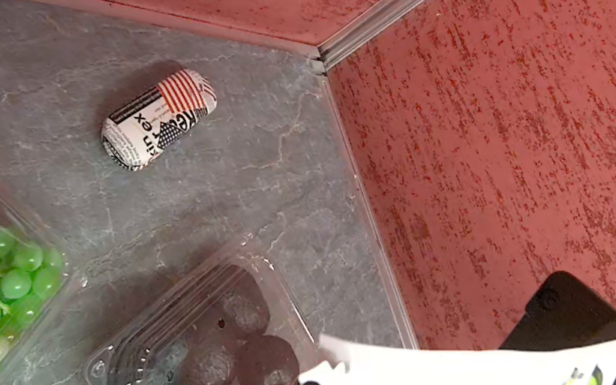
Operator: For this image, is pixel (202, 178) less than 280 millimeters away from the camera?
Robot: no
Operator: How far away from the viewer does pixel (389, 275) sit?
Robot: 818 millimeters
Operator: Which has the larger distance to the camera, pixel (354, 94) or pixel (494, 320)?
Robot: pixel (354, 94)
Operator: Range to pixel (111, 332)?
Robot: 466 millimeters
Operator: what is distance of pixel (225, 152) to the camera
Robot: 634 millimeters
Operator: Could you estimate how far pixel (561, 160) is from the camera?
Robot: 710 millimeters
